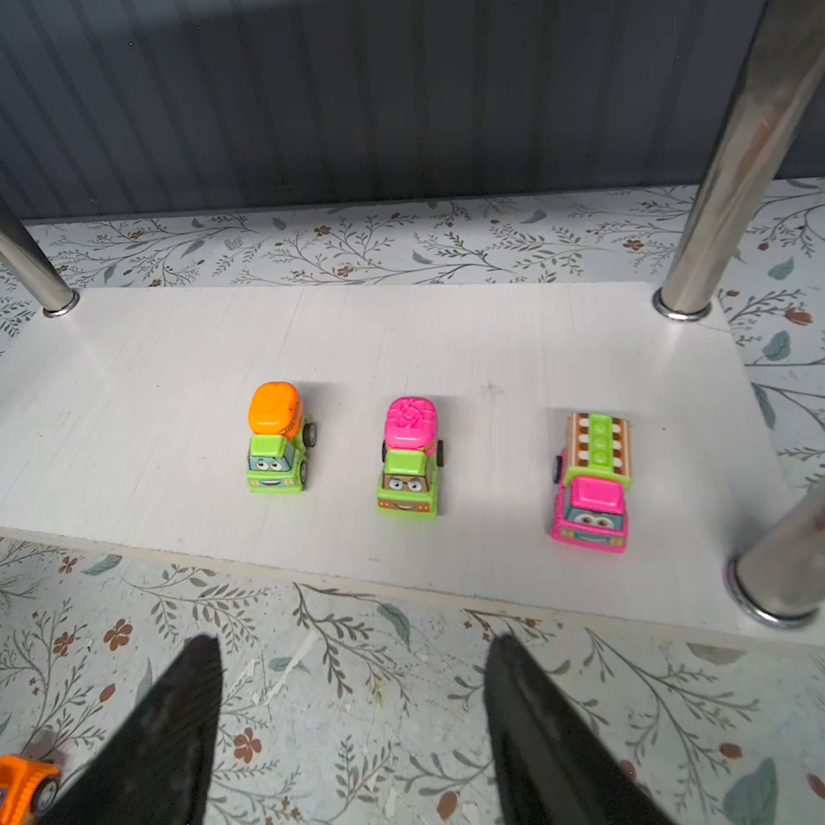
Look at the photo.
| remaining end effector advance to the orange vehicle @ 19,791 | 7 cm |
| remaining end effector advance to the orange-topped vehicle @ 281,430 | 15 cm |
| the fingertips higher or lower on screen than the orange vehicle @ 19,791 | higher |
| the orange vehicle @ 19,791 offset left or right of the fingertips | left: 16 cm |
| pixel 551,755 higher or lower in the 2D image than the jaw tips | lower |
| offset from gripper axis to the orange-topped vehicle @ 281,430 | left: 3 cm, down: 4 cm |
